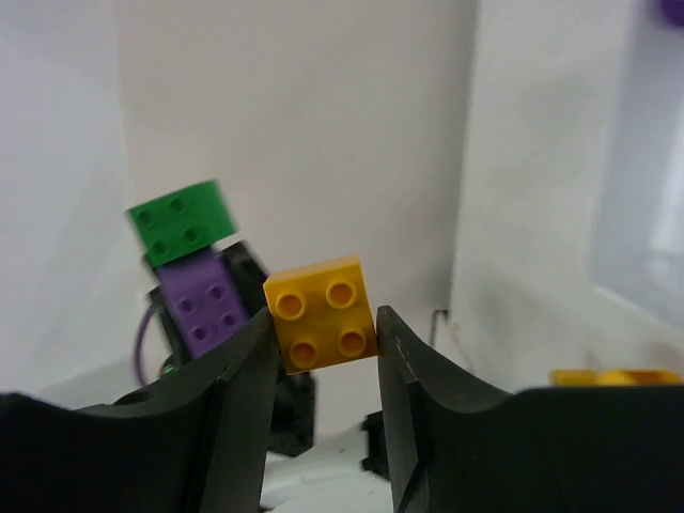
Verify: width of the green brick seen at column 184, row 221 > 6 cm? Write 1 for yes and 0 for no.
0
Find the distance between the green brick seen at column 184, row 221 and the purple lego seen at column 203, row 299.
4.4 cm.
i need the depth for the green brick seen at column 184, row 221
22.7 cm.
